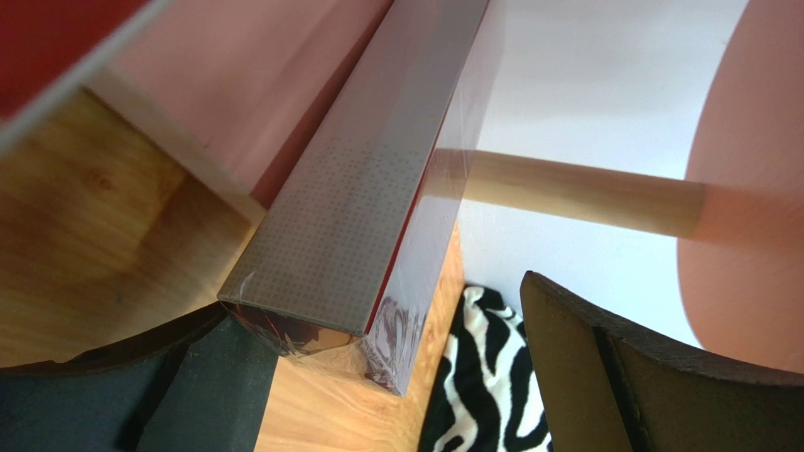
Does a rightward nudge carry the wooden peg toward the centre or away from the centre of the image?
away from the centre
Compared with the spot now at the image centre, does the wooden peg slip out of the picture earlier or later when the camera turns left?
earlier
